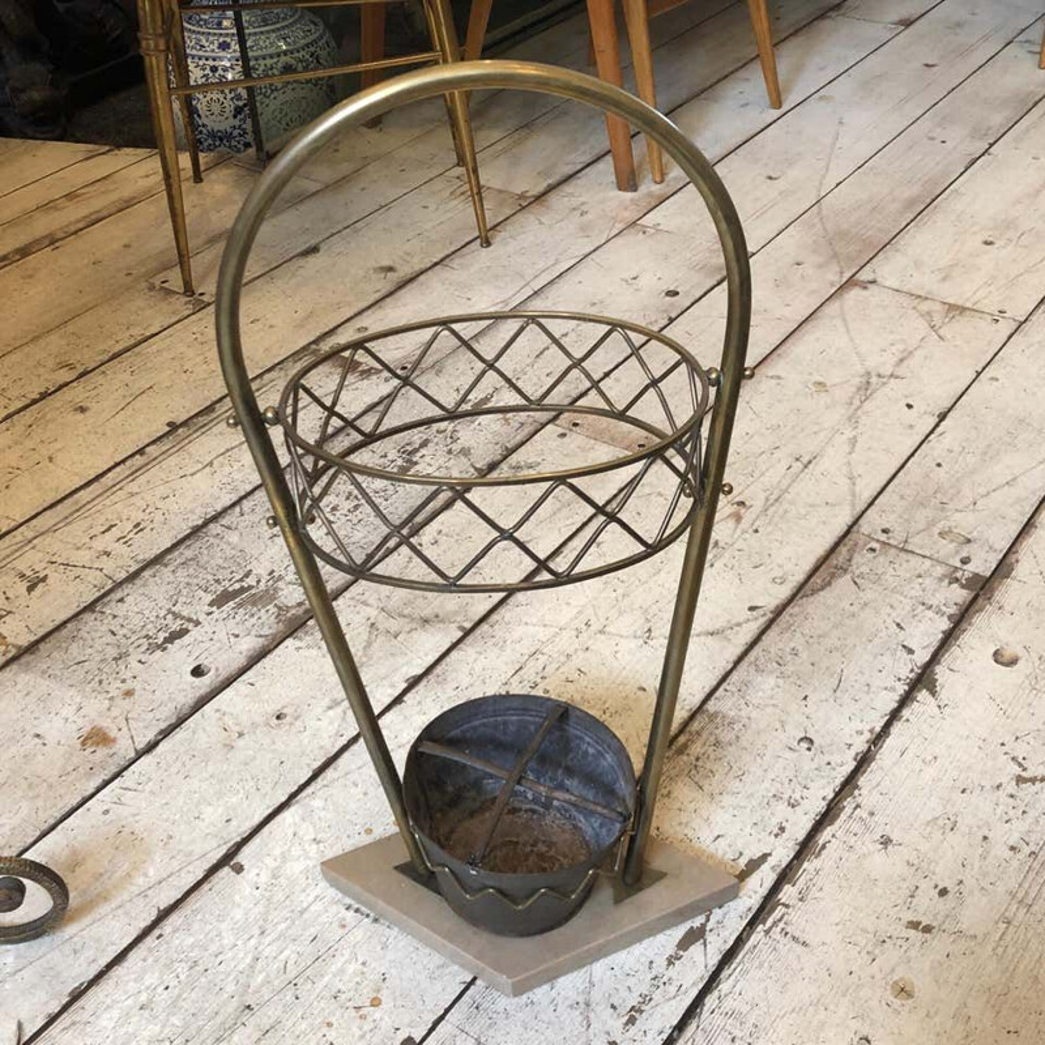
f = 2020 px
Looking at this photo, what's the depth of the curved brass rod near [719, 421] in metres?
I'd estimate 1.33 meters.
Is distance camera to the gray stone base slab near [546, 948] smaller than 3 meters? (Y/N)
Y
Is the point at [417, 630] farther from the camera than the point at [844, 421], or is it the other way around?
The more distant is the point at [844, 421].
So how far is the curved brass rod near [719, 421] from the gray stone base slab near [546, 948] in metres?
Around 0.43 meters.
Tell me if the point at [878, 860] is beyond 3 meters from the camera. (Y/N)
N
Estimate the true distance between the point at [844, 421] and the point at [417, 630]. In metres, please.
Straight line: 0.57 meters.
